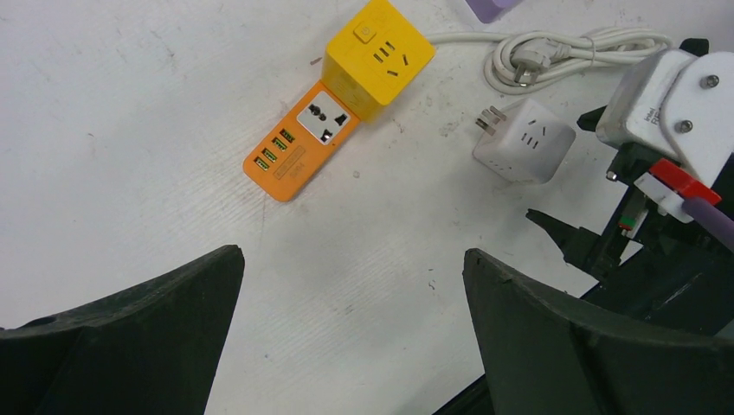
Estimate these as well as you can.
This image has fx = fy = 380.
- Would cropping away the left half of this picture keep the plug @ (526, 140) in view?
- yes
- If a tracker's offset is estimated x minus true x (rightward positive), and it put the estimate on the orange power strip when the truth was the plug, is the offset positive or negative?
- negative
